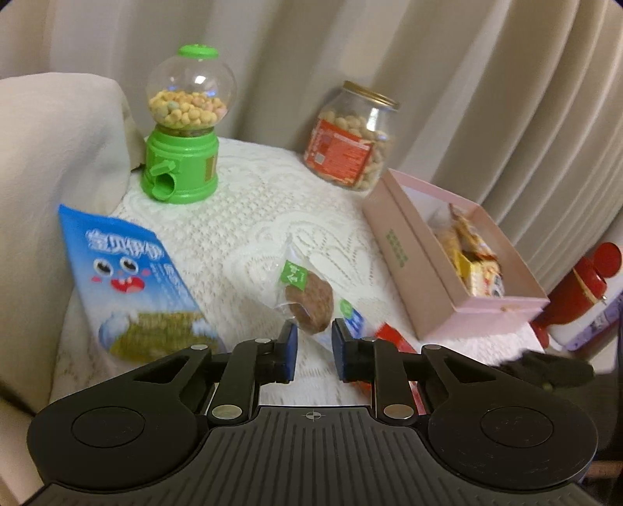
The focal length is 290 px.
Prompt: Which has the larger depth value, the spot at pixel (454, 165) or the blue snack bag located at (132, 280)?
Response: the spot at pixel (454, 165)

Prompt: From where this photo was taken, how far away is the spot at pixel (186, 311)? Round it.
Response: 17 centimeters

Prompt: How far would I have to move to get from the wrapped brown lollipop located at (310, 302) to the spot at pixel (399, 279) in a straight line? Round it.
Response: 17 centimeters

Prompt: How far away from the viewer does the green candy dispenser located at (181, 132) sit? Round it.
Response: 23 centimeters

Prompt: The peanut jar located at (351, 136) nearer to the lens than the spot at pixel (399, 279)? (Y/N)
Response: N

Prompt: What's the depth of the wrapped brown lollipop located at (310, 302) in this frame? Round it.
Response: 15 centimeters

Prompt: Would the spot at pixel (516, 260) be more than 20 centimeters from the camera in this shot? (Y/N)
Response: Y

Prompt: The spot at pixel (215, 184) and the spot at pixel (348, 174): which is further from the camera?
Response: the spot at pixel (348, 174)

